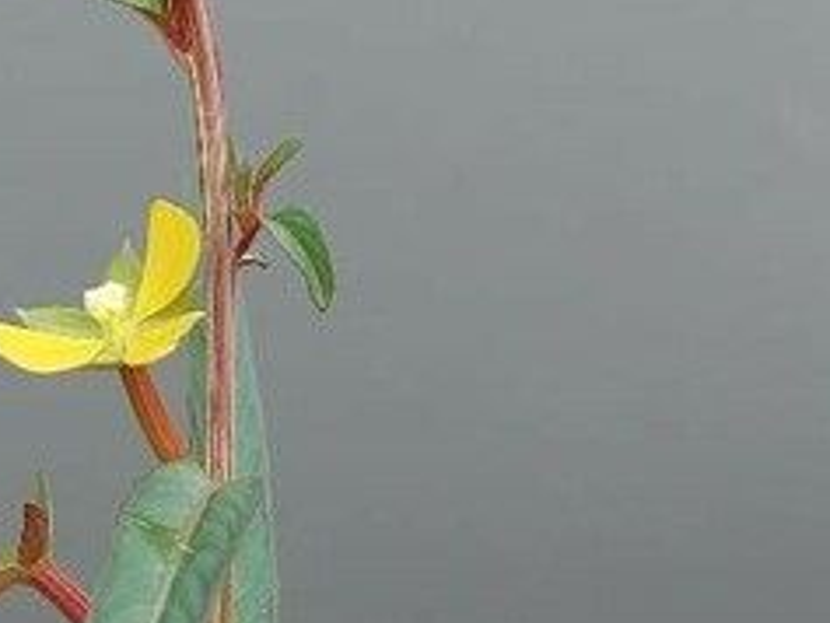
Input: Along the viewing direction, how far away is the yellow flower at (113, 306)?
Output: 297 millimetres
